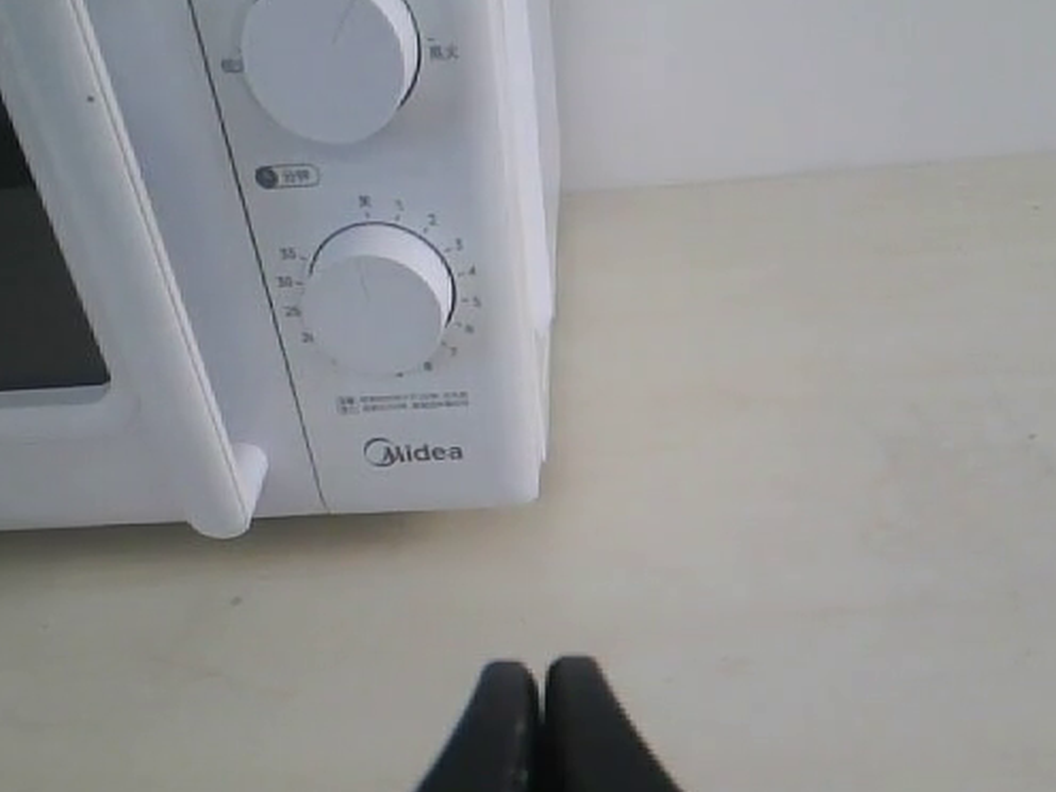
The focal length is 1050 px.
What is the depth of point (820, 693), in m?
0.33
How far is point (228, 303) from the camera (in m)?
0.34
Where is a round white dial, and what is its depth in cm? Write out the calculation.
Position in the image: (328, 52)
Opposite edges: (245, 66), (418, 66)
Apparent span = 418 - 245 = 173 px
True span: about 4.6 cm
Distance = focal length * true span / apparent span = 1050 * 4.6 / 173 = 27.9 cm
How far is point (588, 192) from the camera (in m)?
0.68
